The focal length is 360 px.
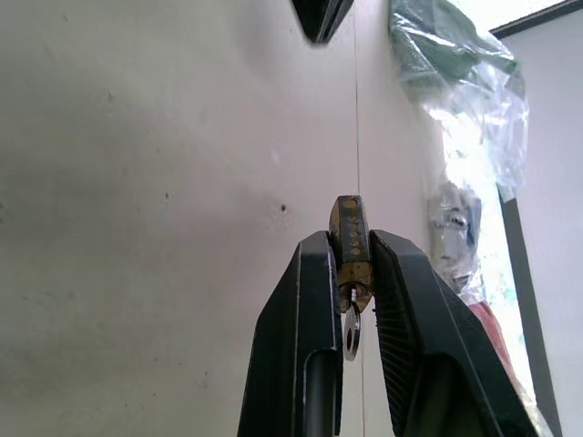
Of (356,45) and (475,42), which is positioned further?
(475,42)

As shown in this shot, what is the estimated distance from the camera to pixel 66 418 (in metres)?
0.081

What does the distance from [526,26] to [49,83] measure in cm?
100.5

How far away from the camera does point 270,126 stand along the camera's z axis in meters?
0.180

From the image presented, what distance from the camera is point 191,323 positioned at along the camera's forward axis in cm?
11.6

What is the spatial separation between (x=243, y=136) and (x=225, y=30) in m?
0.048

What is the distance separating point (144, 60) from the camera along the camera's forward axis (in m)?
0.121

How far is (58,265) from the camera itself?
87 mm

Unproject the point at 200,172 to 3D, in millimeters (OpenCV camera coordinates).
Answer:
(-32, -17, 134)

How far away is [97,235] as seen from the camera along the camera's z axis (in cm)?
9.6

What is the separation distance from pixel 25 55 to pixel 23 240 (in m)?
0.047

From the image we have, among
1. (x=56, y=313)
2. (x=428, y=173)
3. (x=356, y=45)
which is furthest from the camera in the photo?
(x=428, y=173)

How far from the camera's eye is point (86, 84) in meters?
0.102

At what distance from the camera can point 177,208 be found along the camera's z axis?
4.76 inches

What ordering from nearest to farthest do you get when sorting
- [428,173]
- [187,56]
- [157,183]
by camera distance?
[157,183]
[187,56]
[428,173]

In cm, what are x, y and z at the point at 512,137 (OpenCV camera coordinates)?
(28.5, -10.3, 45.0)

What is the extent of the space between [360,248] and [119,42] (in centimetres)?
9.9

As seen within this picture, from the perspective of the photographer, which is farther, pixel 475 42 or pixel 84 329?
pixel 475 42

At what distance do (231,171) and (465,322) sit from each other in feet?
0.360

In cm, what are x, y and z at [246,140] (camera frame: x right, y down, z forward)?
(-1.8, -3.5, 16.3)

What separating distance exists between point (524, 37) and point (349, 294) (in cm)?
97.2

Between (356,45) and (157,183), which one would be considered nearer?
(157,183)

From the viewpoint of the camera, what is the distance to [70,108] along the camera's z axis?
9.7 centimetres
